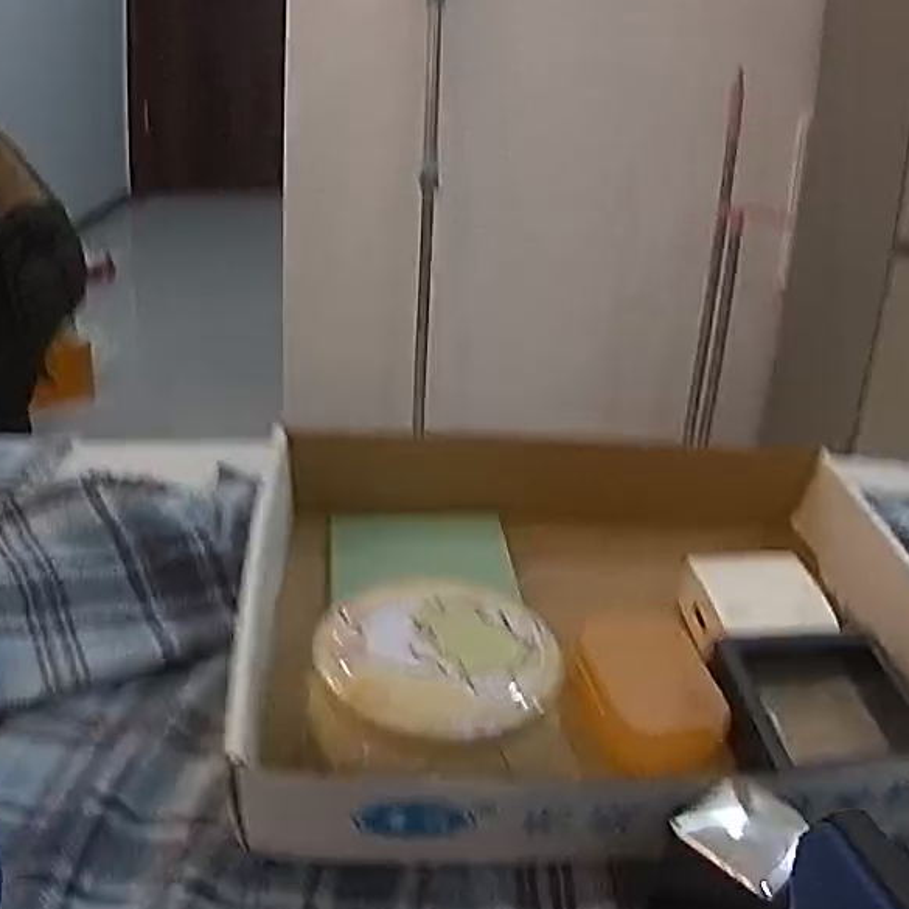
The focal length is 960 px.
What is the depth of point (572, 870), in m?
0.255
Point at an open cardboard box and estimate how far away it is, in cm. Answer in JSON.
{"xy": [525, 816], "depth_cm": 24.2}
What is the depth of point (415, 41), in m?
1.487
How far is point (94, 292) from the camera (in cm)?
298.9
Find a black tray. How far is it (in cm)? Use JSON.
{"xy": [824, 707], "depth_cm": 31.2}
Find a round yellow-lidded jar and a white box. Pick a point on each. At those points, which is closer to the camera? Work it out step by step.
Round yellow-lidded jar: pixel (435, 668), depth: about 25.4 cm
White box: pixel (759, 591), depth: about 33.7 cm
Depths: 25.4 < 33.7
Answer: round yellow-lidded jar
